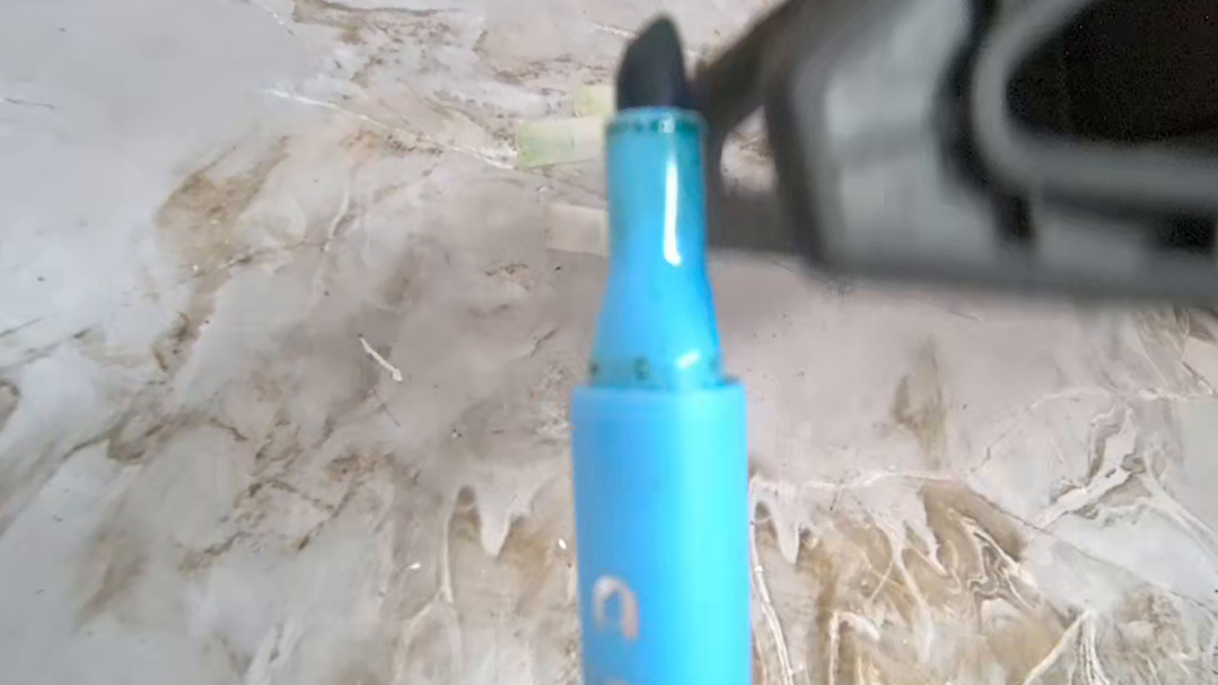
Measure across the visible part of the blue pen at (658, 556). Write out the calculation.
Real span ≈ 1.4 cm
Edges: (578, 560), (749, 552)
Apparent span = √((749 - 578)² + (560 - 552)²) = 171 px
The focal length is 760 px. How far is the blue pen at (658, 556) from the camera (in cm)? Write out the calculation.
Depth = focal length × real span / apparent span = 760 × 1.4 / 171 = 6.2 cm
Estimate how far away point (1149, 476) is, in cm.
33.6
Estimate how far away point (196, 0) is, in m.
0.284
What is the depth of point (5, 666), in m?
0.161
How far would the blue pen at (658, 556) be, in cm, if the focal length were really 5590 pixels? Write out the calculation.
Depth = focal length × real span / apparent span = 5590 × 1.4 / 171 = 45.8 cm
